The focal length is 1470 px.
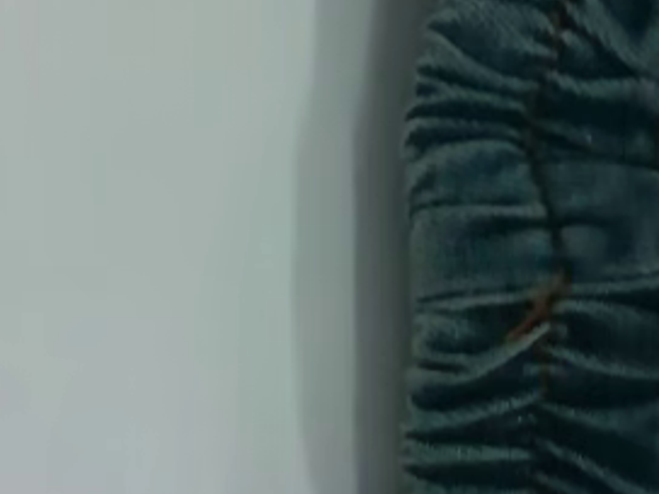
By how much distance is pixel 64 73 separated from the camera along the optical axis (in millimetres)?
209

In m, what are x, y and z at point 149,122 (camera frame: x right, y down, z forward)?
(-0.026, -0.018, 0.214)

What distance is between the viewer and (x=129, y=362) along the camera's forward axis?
20.7cm

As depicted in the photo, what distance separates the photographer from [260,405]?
8.50 inches

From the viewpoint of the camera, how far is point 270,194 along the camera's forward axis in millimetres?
222

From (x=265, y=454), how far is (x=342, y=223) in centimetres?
3.8

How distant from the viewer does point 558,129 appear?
0.241 meters

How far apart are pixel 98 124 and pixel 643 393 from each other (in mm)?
95

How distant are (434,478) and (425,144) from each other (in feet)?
0.172

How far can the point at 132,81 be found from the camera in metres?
0.214

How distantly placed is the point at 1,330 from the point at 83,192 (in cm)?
2.3

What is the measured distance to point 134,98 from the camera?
213 mm

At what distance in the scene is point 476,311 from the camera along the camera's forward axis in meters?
0.229

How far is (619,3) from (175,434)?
101mm

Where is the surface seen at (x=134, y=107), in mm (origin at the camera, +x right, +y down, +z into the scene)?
(-28, -20, 213)

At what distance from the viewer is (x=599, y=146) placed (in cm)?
24.4

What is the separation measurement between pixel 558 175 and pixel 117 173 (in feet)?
0.235

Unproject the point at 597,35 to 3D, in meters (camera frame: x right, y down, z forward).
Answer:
(0.043, -0.034, 0.242)
